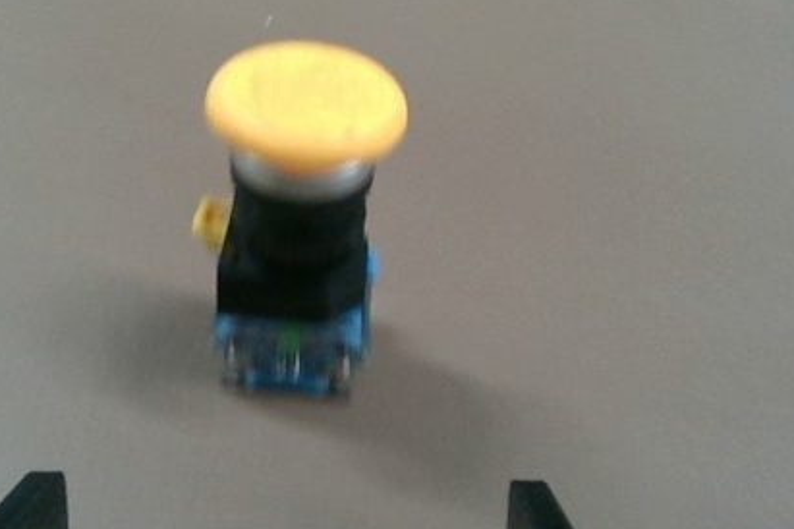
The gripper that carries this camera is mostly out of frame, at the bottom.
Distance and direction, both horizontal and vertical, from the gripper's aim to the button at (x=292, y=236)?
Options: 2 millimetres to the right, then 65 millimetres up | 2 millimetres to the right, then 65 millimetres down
2 millimetres to the right, then 65 millimetres up
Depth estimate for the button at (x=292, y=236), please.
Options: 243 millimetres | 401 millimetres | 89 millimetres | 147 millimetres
147 millimetres
